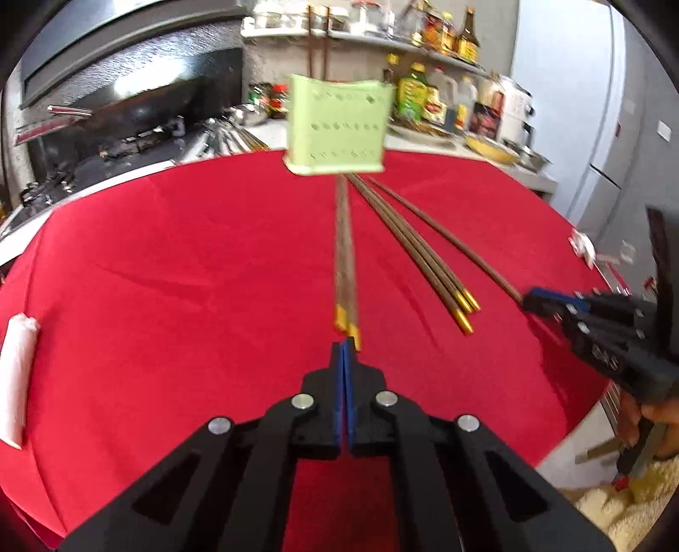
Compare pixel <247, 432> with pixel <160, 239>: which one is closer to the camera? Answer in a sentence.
It's pixel <247, 432>.
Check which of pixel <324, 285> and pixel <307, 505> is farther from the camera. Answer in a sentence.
The farther one is pixel <324, 285>.
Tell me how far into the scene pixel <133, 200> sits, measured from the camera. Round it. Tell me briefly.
0.27 m or so.
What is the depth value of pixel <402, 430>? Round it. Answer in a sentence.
The depth is 0.06 m.
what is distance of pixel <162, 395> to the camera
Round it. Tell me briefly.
Roughly 0.12 m.
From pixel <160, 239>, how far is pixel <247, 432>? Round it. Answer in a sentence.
I get 0.22 m.
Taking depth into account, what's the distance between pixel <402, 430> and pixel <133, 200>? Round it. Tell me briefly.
About 0.40 m, straight-line.
